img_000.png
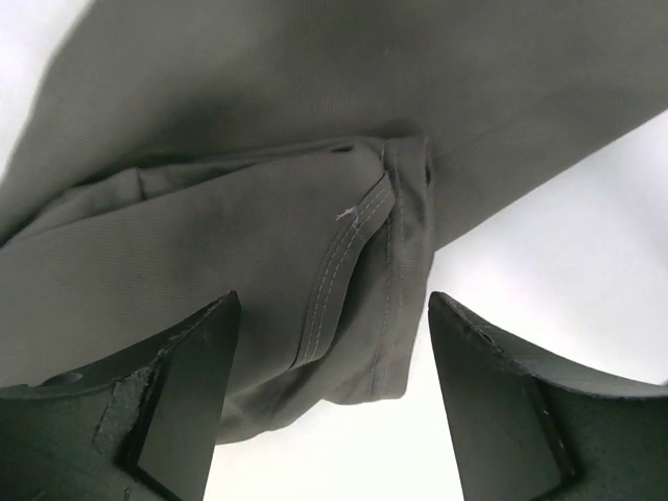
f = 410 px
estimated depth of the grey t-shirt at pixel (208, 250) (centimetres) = 14.9
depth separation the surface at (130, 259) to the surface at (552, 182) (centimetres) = 2.6
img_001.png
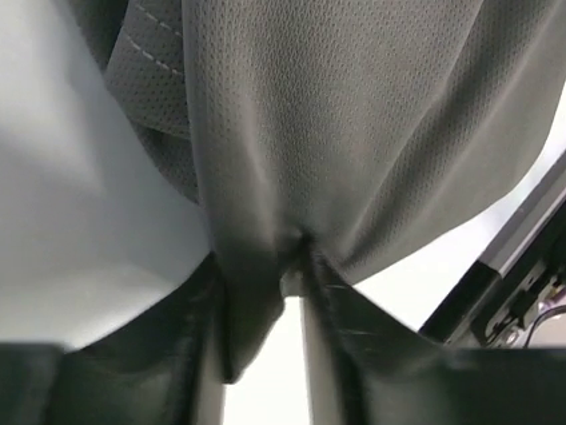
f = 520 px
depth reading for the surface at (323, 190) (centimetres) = 13.4
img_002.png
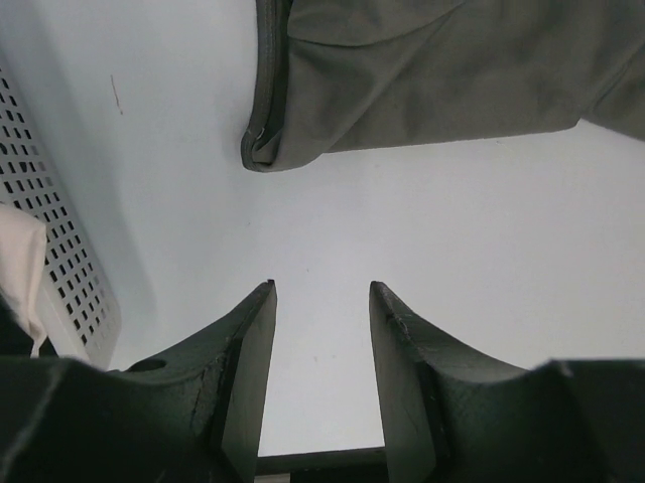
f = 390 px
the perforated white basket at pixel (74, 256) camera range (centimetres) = 25.8
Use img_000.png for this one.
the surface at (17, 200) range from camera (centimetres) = 17.9
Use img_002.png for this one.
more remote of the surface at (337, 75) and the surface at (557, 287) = surface at (557, 287)
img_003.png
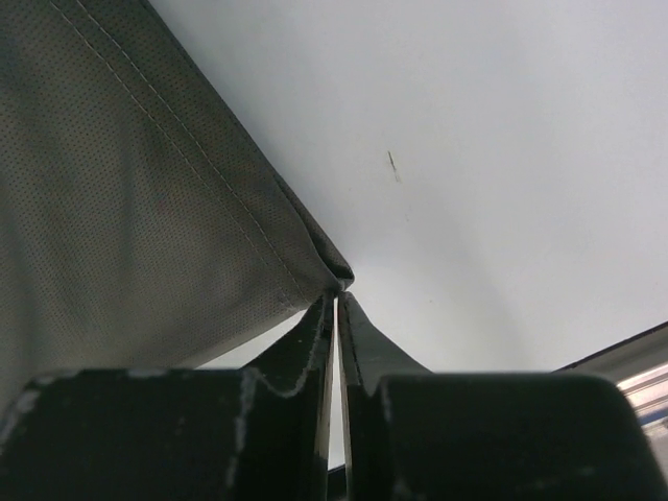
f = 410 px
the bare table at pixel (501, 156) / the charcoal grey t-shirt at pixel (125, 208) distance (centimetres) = 13.1
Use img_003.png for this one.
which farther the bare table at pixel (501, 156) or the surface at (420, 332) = surface at (420, 332)
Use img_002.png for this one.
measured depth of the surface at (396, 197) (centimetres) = 28.7
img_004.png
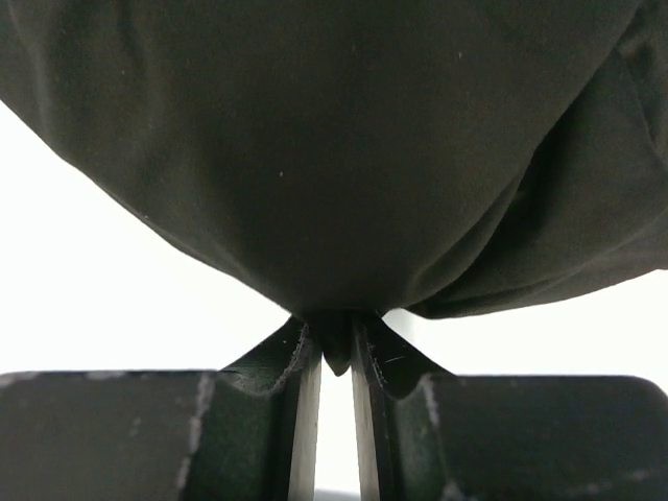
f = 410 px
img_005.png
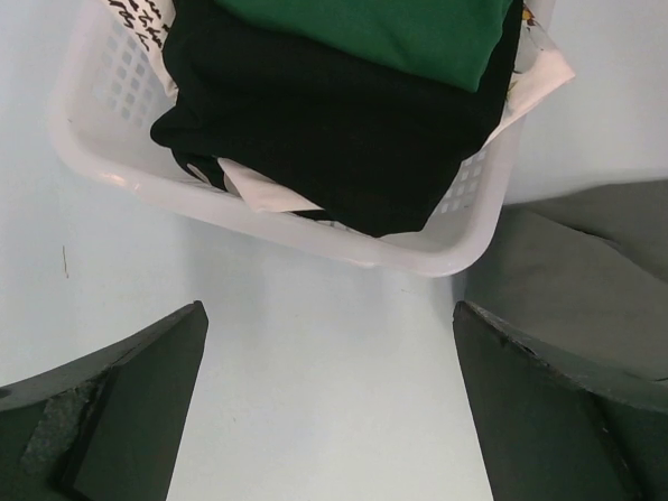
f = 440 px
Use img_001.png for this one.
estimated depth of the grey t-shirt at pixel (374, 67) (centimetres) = 12.1
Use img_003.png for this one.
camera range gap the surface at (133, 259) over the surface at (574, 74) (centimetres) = 2.1
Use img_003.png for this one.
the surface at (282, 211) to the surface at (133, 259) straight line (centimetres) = 5.8
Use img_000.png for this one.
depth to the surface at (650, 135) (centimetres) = 16.7
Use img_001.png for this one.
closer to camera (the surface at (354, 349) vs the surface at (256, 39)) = surface at (354, 349)
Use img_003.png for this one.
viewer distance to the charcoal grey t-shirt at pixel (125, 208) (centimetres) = 13.7
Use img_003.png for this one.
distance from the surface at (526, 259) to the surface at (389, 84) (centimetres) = 10.0
